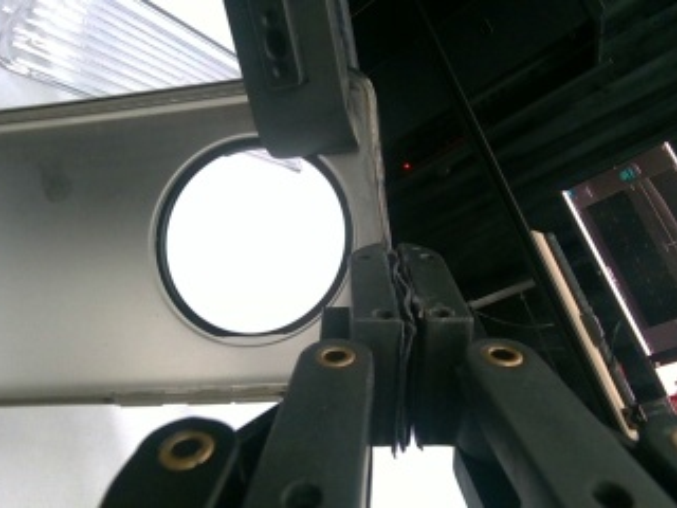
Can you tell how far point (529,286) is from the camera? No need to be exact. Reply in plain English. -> I'd estimate 60 inches.
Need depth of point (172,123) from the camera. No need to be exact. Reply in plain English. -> 4 inches from the camera.
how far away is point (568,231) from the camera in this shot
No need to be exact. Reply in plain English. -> Point (568,231) sits about 68 inches away.
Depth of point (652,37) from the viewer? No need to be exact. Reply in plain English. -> Roughly 67 inches.
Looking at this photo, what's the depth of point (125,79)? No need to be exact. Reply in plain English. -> 11 inches or so.
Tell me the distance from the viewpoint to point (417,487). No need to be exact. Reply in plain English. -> That's 14 inches.
